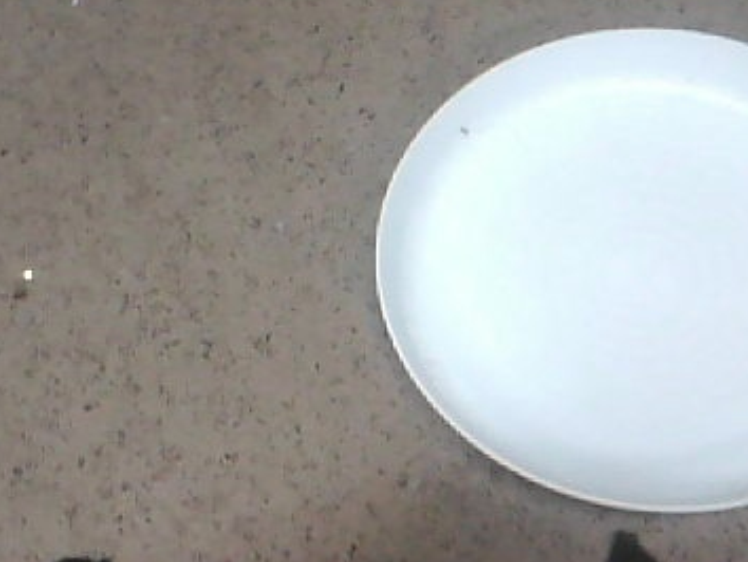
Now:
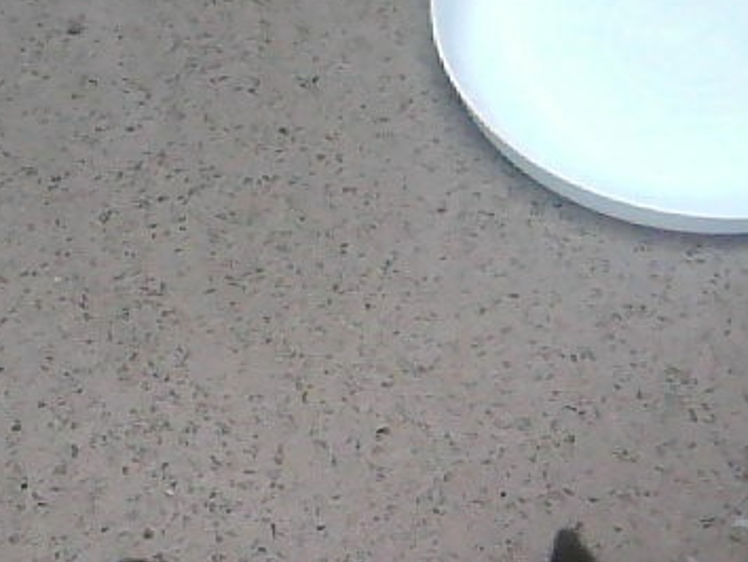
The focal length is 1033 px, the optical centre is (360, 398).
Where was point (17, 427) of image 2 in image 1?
out of view
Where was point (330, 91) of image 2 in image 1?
[283, 351]
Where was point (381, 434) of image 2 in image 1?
out of view
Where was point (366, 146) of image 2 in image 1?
[323, 414]
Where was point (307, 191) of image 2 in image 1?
[269, 470]
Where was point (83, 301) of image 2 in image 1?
out of view
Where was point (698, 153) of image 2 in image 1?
[649, 407]
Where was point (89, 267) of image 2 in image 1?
out of view
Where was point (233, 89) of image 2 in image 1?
[187, 354]
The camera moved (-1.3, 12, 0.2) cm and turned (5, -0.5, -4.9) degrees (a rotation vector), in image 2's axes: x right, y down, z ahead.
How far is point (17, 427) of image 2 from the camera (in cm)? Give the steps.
Match in image 1: out of view, so can't triangulate
Depth ~ 30.6 cm
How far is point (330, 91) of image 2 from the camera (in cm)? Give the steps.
Match in image 1: (283, 351)
Lens distortion: small
Without the rotation = (283, 351) rotated by (-5, 0.5, 4.9) degrees = (293, 435)
Parallax in y = 435 - 91 = 344 px
Pixels from centre = 435 - 398 = 37 px
Depth = (focal length * move down - pixels from centre * move ahead) / parallax = (1033 * 12 - 37 * 0.2) / 344 = (12396 - 7.4) / 344 = 12388.6 / 344 = 36.0 cm
